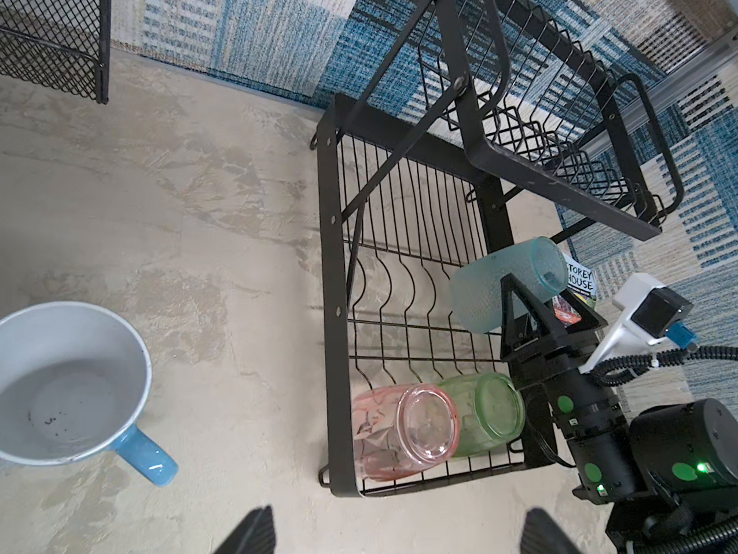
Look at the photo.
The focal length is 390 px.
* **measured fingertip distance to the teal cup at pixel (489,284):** 356 mm
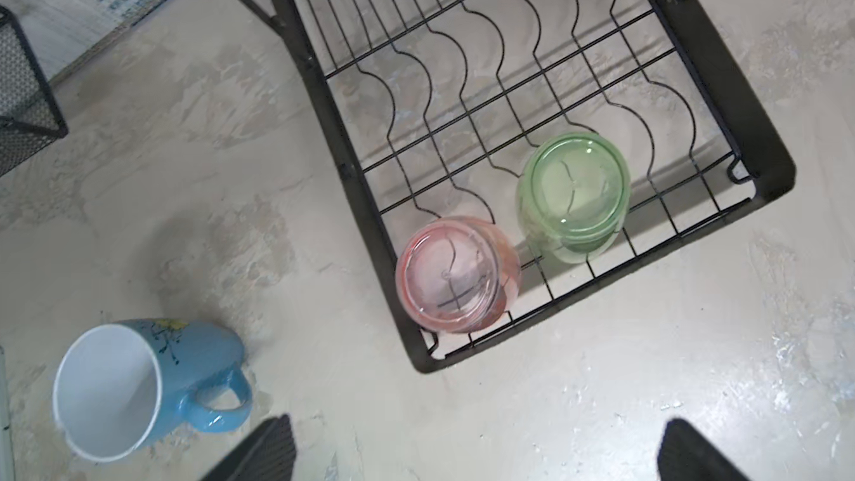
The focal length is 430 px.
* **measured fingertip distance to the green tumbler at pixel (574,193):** 176 mm
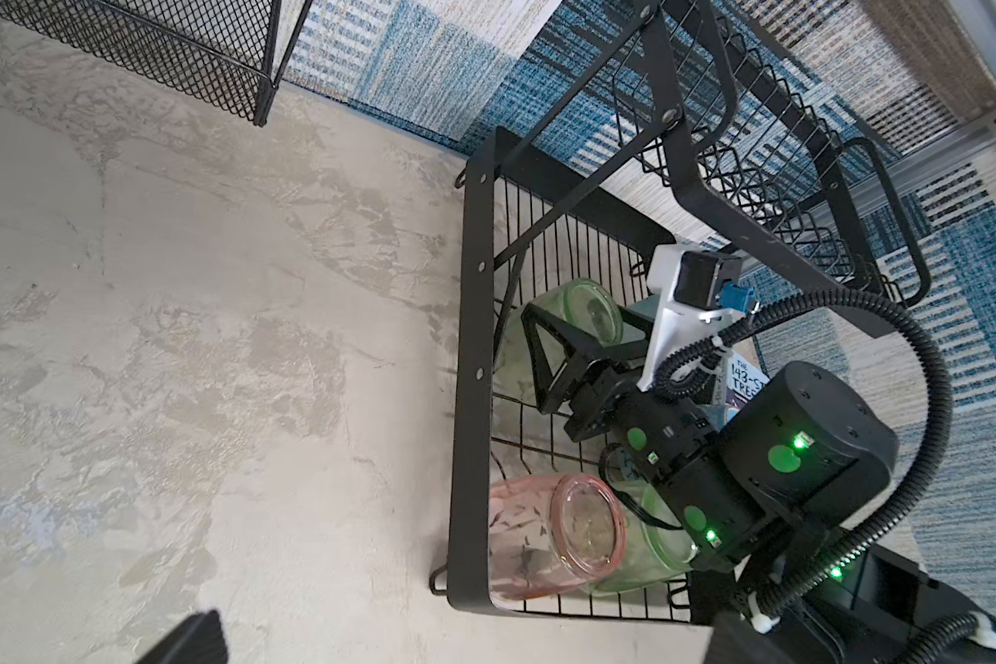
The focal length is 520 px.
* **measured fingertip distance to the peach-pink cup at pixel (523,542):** 257 mm
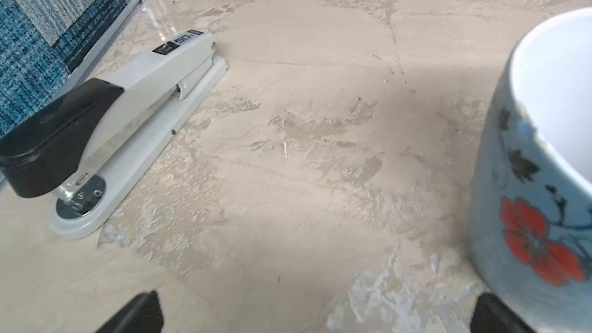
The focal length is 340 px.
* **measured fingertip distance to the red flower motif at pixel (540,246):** 65 mm
